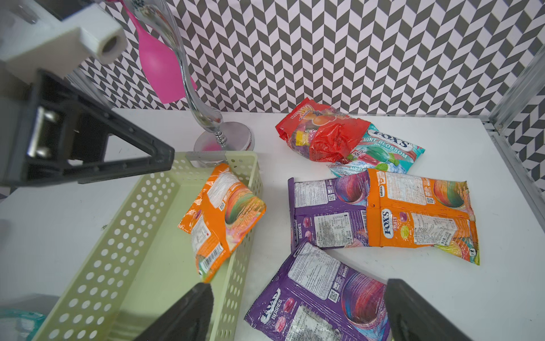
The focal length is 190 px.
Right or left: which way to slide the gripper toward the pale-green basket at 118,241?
Left.
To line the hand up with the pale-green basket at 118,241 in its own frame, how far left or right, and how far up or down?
Left 261 millimetres, down 127 millimetres.
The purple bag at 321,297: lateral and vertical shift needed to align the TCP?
Right 51 millimetres, down 173 millimetres.
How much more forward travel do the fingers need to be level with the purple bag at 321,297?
108 millimetres.
